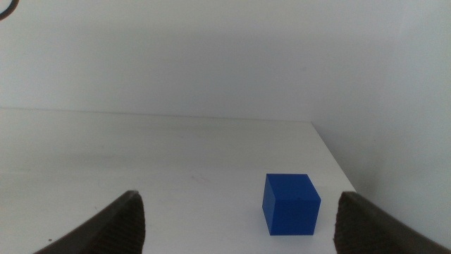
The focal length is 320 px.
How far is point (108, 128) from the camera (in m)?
0.586
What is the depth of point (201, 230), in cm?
36.0
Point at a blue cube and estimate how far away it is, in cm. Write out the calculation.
Position in the image: (290, 203)
Endpoints: (291, 173), (291, 235)
Size in pixels = 235 - 173 = 62 px
Physical size ≈ 6.8 cm
Depth = focal length * physical size / size in pixels = 320 * 6.8 / 62 = 35.1 cm
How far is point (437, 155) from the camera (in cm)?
47.1
